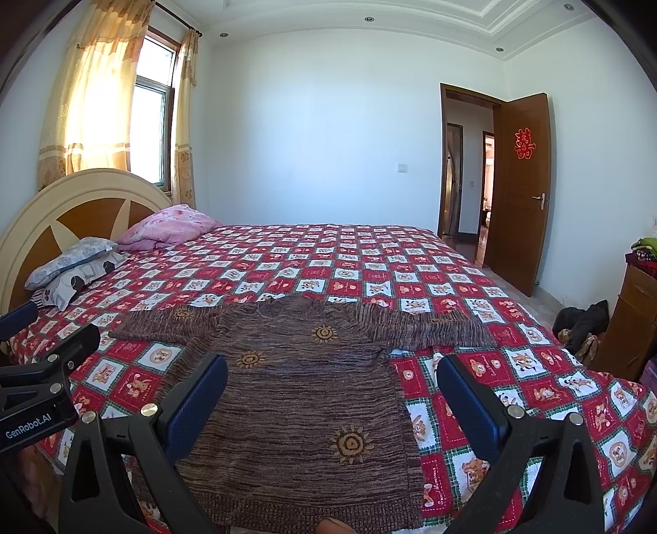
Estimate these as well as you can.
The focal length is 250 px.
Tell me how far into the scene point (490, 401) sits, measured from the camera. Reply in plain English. It's about 71 millimeters away.
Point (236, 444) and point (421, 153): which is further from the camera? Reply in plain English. It would be point (421, 153).
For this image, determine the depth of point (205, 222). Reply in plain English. It's roughly 1491 millimeters from the lens.
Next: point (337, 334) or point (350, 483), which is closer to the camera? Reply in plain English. It's point (350, 483).
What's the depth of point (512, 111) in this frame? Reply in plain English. I'd estimate 1665 millimeters.
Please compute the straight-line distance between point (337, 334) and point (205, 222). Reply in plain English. I get 1409 millimeters.
